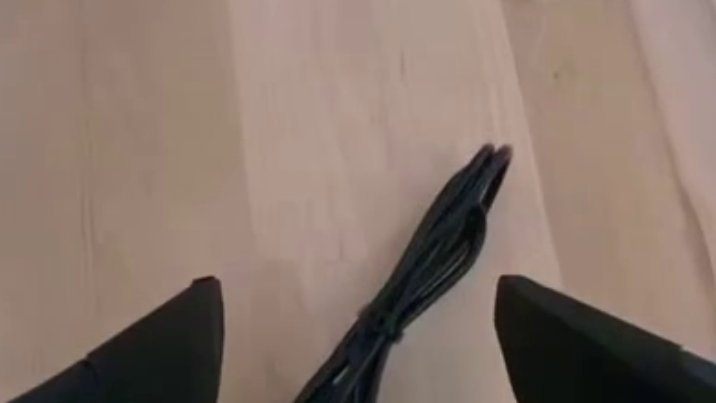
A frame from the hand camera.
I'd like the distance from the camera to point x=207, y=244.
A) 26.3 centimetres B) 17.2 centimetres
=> B
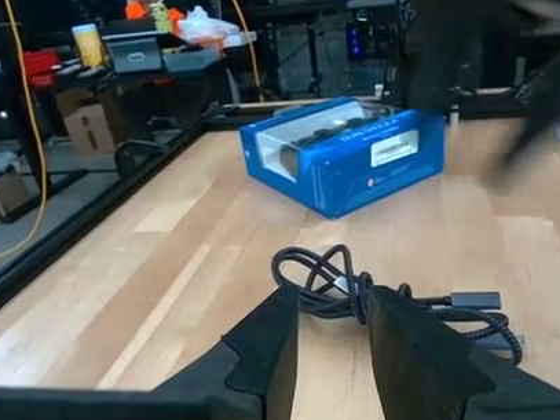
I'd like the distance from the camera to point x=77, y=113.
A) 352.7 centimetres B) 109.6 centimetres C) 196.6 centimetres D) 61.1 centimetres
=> A
